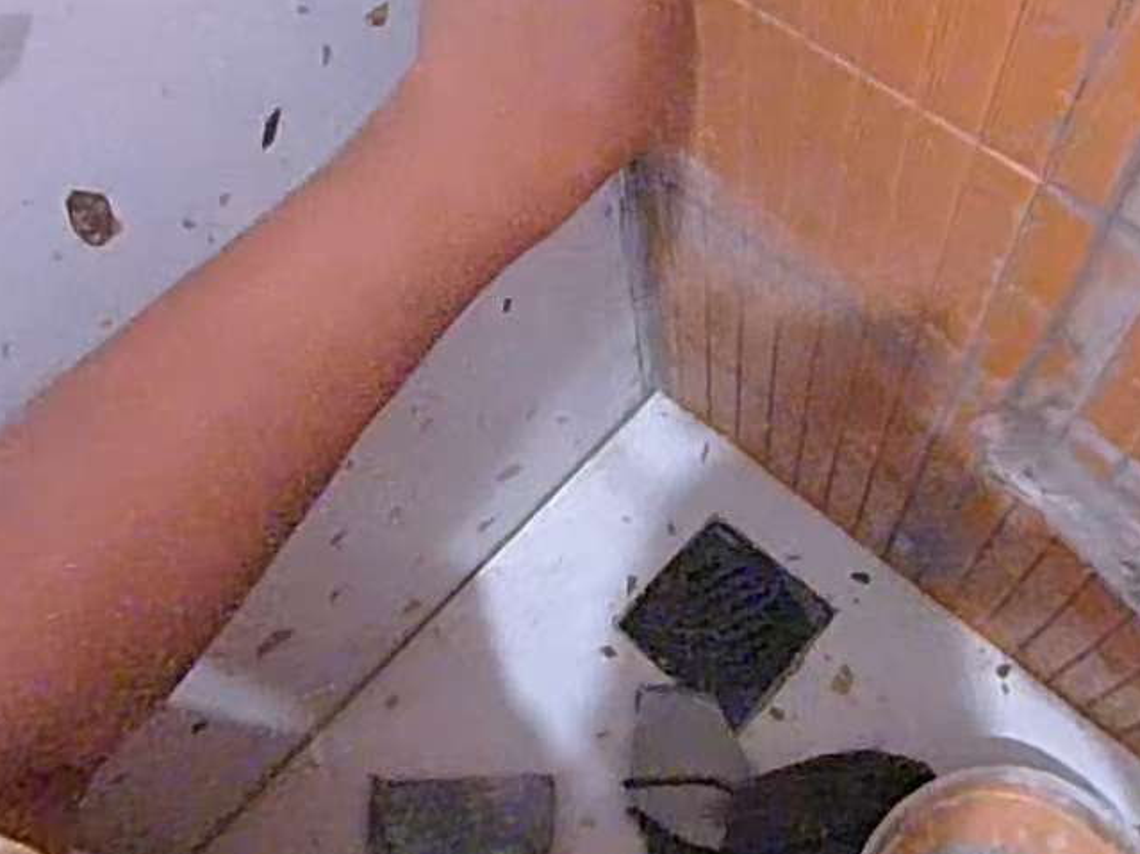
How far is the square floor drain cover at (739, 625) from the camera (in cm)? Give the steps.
Endpoints: (658, 572), (789, 675)
Actual size ≈ 11.5 cm
Size in pixels = √((789 - 658)² + (675 - 572)²) = 167 px
Focal length ≈ 1110 px
Depth = focal length · actual size / size in pixels = 1110 · 11.5 / 167 = 76.4 cm
